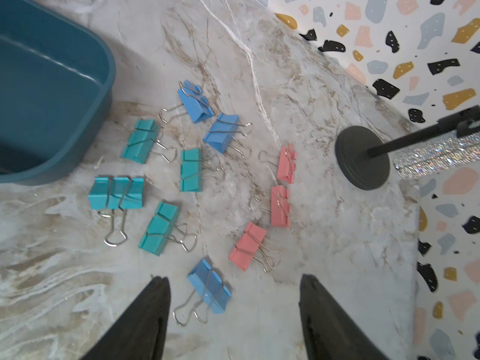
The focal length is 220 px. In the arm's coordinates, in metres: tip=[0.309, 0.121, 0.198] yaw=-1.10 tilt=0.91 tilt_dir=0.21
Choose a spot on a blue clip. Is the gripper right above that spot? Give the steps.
Blue clip: at (209, 291)
Spot straight below the gripper: (184, 270)
Gap right in the picture ≈ 0.027 m
Gap up in the picture ≈ -0.019 m
Picture right, in the arm's axes = (cos(yaw), sin(yaw)) = (cos(-1.10), sin(-1.10)) = (0.454, -0.891)
Picture up, in the arm's axes = (-sin(yaw), cos(yaw)) = (0.891, 0.454)
Move = gap right × picture right + gap up × picture up = 0.027 × (0.454, -0.891) + (-0.019) × (0.891, 0.454) = (-0.005, -0.033) m
New position = tip + move = (0.309, 0.121) + (-0.005, -0.033) = (0.304, 0.088) m
Length of the move = √((-0.005)² + (-0.033)²) = 0.033 m
Lined up (within 0.02 m)? 0.033 ≥ 0.02, so no
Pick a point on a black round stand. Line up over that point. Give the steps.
Black round stand: at (363, 158)
Spot straight below the gripper: (184, 270)
Gap right in the picture ≈ 0.285 m
Gap up in the picture ≈ 0.165 m
Picture right, in the arm's axes = (cos(yaw), sin(yaw)) = (cos(-1.10), sin(-1.10)) = (0.454, -0.891)
Picture up, in the arm's axes = (-sin(yaw), cos(yaw)) = (0.891, 0.454)
Move = gap right × picture right + gap up × picture up = 0.285 × (0.454, -0.891) + 0.165 × (0.891, 0.454) = (0.276, -0.179) m
New position = tip + move = (0.309, 0.121) + (0.276, -0.179) = (0.585, -0.058) m
Length of the move = √(0.276² + (-0.179)²) = 0.329 m
Lined up before moving (within 0.02 m)? 0.329 ≥ 0.02, so no
